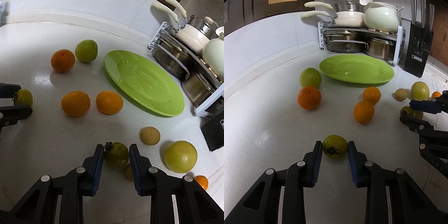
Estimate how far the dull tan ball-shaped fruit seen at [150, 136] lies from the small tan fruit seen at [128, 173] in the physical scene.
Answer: 6.4 cm
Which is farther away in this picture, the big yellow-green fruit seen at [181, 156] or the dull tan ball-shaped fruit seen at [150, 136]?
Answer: the dull tan ball-shaped fruit
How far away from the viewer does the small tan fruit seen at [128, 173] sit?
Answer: 12.9 cm
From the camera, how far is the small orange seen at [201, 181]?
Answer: 12.5 cm
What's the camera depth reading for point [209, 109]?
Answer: 29.6 cm
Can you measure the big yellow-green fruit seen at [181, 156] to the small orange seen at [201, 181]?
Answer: 6.9 cm
